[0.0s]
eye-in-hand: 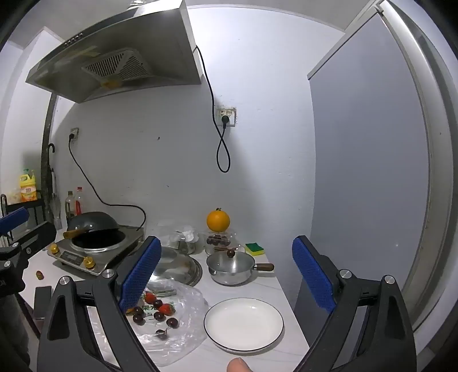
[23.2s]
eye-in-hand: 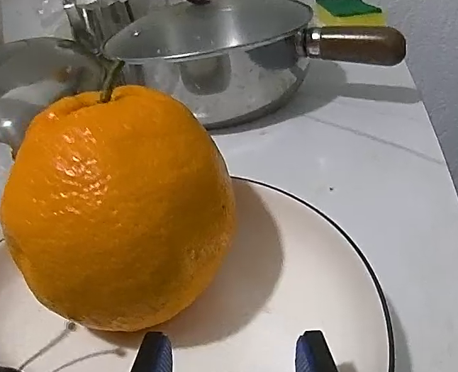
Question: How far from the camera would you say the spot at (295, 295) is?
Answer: Roughly 6.8 inches

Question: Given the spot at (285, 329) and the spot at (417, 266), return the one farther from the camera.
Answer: The spot at (417, 266)

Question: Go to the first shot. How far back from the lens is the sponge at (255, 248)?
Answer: Roughly 30.6 inches

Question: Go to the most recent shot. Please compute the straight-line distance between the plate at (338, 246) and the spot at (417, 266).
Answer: Roughly 2.1 inches

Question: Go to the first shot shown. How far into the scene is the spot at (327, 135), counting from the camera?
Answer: Roughly 20.4 inches

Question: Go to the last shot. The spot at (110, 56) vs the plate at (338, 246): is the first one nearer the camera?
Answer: No

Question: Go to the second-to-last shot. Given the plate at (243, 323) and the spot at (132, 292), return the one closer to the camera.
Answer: The spot at (132, 292)

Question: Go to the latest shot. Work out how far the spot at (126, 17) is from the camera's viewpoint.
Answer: Roughly 21.0 inches

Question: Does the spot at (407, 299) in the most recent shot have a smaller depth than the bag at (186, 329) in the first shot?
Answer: Yes

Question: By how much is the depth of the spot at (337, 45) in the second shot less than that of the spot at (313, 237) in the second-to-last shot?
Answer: 12.5 inches

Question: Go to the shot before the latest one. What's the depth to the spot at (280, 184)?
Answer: Roughly 32.7 inches

